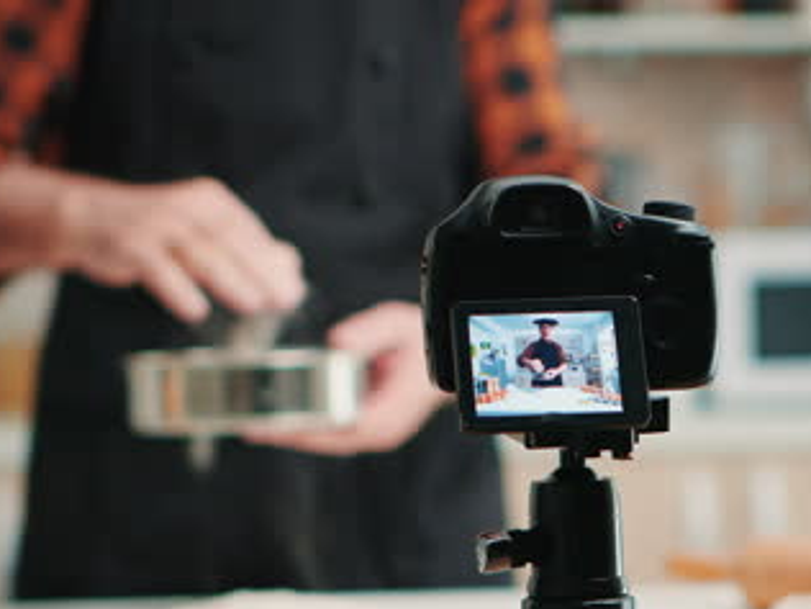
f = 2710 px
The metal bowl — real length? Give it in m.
0.17m

